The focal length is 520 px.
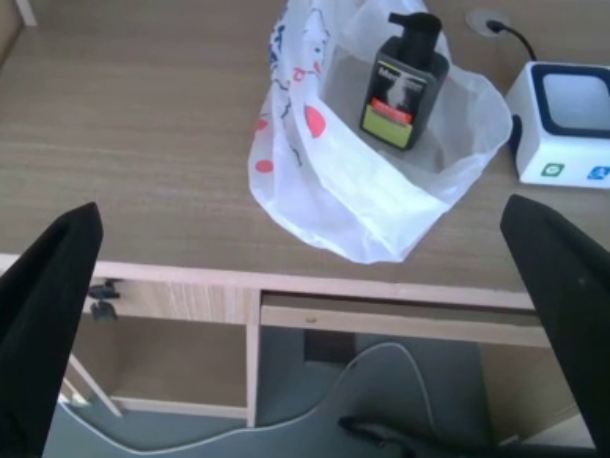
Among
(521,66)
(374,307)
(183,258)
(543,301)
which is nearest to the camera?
(543,301)

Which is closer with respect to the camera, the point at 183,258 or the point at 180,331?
the point at 183,258

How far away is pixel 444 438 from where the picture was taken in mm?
1075

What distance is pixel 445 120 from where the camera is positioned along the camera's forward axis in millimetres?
554

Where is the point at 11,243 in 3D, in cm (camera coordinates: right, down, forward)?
(-25.9, 1.3, 43.5)

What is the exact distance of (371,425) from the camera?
3.516 feet

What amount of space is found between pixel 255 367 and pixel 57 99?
0.435 meters

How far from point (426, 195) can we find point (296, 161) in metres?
0.118

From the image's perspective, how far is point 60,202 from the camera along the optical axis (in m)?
0.464

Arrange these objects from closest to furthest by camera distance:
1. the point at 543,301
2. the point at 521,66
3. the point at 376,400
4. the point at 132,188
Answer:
the point at 543,301, the point at 132,188, the point at 521,66, the point at 376,400

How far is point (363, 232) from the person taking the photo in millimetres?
436

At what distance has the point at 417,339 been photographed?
3.926 ft

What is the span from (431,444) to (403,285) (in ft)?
2.397

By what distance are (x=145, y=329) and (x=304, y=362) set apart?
34.8cm

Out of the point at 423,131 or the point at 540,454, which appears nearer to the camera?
the point at 423,131

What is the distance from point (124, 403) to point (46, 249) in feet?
3.200

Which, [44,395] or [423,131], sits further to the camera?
[423,131]

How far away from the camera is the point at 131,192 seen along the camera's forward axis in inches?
18.87

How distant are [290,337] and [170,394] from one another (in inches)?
12.08

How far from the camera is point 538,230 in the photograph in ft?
0.389

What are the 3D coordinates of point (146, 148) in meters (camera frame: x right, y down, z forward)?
(-0.160, -0.080, 0.514)

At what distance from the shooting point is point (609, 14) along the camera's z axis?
730 mm

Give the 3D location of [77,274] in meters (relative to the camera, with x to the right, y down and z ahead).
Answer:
(-0.049, 0.010, 0.108)
